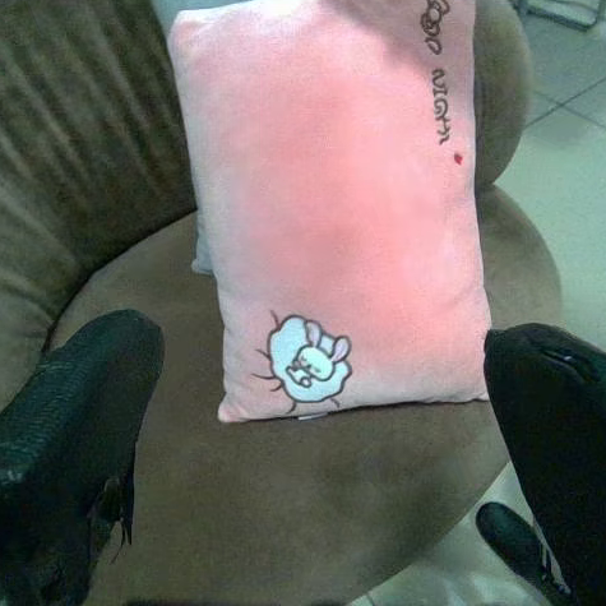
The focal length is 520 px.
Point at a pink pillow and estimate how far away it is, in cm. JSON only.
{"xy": [328, 114], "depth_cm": 41.6}
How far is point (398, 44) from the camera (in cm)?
41.3
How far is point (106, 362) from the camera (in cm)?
7.6
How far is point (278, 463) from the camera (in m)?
0.503
